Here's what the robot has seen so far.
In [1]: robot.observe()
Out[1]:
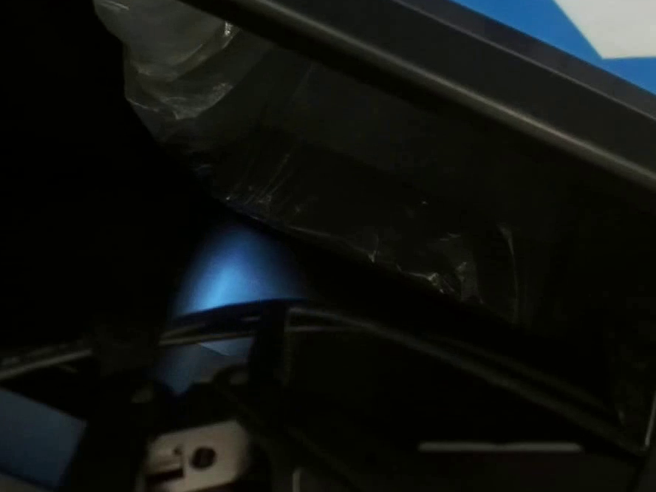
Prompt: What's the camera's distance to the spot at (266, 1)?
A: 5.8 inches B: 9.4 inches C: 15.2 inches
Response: A

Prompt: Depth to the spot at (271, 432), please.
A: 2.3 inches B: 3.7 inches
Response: B

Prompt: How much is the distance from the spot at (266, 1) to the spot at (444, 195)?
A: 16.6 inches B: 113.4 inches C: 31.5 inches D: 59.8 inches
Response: A

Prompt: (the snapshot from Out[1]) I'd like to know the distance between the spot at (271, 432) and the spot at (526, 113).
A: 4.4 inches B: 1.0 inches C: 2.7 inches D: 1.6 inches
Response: A

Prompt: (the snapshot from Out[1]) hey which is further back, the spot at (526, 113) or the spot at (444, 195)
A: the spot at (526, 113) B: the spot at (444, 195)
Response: B

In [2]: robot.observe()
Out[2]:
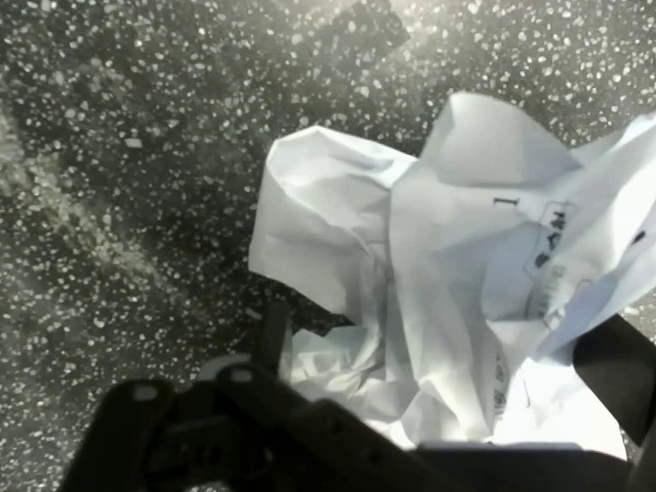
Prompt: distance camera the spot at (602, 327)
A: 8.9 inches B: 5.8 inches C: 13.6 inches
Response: B

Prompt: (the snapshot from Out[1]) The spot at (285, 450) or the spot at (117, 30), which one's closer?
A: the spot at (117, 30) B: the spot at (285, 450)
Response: B

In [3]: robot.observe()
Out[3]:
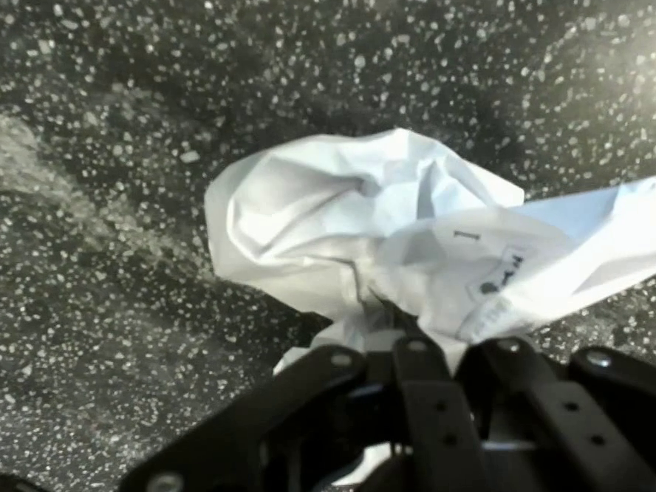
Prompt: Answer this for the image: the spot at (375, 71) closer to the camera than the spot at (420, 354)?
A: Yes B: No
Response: B

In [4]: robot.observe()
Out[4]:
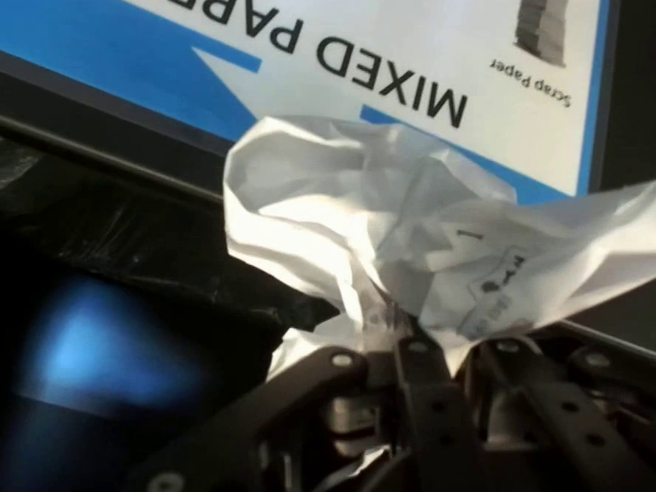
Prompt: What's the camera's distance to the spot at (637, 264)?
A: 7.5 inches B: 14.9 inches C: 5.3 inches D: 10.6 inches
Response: C

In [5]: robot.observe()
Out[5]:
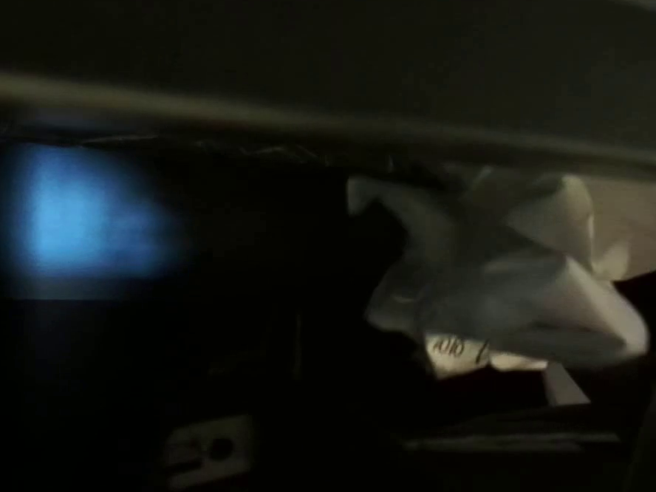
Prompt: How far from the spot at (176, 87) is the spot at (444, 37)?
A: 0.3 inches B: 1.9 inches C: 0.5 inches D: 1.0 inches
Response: D

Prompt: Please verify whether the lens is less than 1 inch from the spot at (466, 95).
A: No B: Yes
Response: A

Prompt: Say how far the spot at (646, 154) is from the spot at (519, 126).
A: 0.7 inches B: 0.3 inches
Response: A

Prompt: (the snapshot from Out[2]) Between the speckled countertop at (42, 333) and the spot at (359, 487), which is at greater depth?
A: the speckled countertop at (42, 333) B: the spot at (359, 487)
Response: A

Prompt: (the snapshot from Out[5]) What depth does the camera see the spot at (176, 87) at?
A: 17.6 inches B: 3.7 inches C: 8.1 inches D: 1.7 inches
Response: D

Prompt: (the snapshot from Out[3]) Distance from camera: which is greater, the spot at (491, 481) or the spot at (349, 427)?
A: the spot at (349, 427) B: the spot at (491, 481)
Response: A

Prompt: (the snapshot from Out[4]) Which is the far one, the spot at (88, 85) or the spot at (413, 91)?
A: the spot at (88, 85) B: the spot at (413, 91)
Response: B

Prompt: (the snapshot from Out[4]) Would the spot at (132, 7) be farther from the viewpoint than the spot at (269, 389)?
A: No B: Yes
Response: B

